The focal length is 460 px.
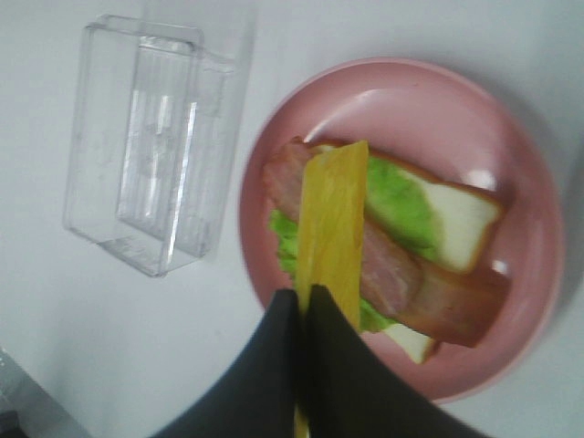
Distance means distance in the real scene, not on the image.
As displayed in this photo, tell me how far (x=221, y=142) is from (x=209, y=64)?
0.214 ft

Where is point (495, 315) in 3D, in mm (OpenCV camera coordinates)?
(113, 63, 257)

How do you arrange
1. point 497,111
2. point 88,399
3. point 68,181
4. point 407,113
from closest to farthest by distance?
point 497,111 < point 407,113 < point 68,181 < point 88,399

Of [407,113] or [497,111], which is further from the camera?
[407,113]

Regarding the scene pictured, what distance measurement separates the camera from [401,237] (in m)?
0.272

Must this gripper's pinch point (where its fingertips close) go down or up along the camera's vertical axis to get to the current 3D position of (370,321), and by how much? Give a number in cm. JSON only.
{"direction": "down", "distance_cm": 4.3}

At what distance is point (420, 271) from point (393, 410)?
0.199 m

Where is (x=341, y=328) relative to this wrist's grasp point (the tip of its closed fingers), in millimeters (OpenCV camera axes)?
(10, -5, -26)

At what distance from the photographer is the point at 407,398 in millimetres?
70

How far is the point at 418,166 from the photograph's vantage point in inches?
11.20

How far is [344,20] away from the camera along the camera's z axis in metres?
0.313

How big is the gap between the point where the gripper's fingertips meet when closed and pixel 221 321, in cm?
28.4

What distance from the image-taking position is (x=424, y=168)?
0.930 feet

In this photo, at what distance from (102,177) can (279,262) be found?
225 mm

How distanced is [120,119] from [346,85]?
0.811 feet

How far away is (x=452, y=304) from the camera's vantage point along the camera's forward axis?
256 millimetres

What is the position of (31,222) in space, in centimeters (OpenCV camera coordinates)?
(-30.7, 2.3, 54.3)

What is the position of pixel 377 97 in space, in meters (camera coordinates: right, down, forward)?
(0.055, -0.067, 0.293)

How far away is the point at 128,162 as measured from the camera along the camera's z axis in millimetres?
439

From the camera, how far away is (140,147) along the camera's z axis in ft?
1.406

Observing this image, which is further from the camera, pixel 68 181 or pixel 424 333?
pixel 68 181

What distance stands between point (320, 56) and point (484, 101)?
125 millimetres

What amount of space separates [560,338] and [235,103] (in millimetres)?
272

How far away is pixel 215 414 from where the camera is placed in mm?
66

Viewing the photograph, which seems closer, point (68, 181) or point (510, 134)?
point (510, 134)

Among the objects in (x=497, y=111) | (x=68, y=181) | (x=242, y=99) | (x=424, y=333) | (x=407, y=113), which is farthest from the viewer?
(x=68, y=181)

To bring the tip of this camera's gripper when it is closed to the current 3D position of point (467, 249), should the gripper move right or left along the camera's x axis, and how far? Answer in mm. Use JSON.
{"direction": "right", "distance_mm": 97}
